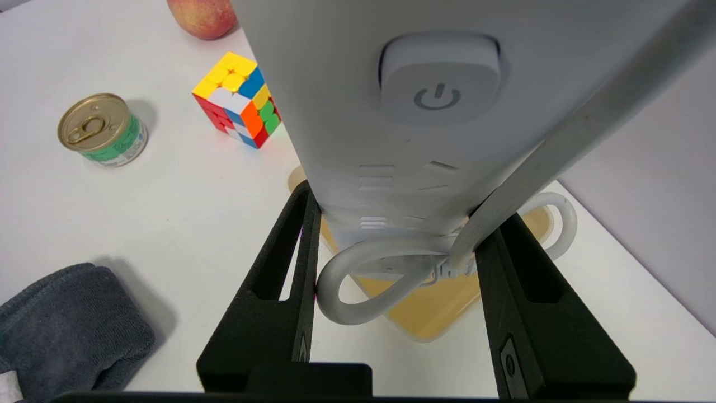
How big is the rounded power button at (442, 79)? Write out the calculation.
Physical size ≈ 1.8 cm
Endpoints: (381, 79), (499, 79)
Size in pixels = 499 - 381 = 118 px
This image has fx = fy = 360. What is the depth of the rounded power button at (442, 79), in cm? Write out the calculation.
Depth = focal length * physical size / size in pixels = 360 * 1.8 / 118 = 5.5 cm
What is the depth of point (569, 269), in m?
0.279
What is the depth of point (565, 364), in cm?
7.0
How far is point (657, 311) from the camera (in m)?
0.264
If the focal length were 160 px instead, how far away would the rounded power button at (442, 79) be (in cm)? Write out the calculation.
Depth = focal length * physical size / size in pixels = 160 * 1.8 / 118 = 2.4 cm
